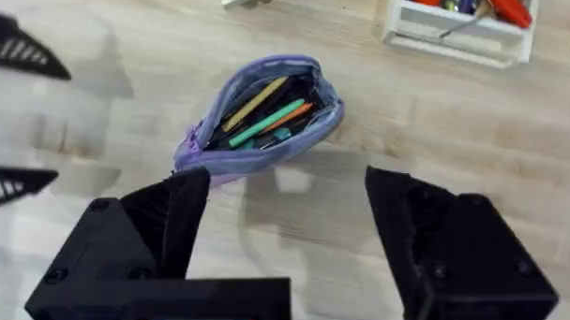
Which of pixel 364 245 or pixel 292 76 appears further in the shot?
pixel 364 245

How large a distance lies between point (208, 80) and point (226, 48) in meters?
0.051

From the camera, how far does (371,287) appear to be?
1.501ft

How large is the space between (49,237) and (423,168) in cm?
50.6

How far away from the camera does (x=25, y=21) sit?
0.469m

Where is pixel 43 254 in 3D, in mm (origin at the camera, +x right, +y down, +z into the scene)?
(-315, 124, 450)

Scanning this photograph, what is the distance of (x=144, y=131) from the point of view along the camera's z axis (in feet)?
1.519

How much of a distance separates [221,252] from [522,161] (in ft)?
1.405

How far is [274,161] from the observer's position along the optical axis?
385mm

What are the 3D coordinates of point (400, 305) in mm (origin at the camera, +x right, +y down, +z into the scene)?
(153, 193, 456)

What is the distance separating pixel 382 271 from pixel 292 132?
0.723ft

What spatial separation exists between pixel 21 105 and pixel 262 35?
1.115ft

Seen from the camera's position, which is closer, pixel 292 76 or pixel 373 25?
pixel 292 76

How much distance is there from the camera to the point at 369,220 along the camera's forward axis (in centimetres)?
46.2

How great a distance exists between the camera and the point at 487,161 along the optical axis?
47.0cm

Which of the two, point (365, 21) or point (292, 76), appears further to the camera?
point (365, 21)

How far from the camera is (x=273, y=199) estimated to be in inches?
18.16

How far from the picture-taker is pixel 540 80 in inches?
18.85

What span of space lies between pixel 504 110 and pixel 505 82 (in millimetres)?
40

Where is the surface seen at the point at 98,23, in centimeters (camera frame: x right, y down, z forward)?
(-25.8, -18.9, 47.1)

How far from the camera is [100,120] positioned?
463 mm
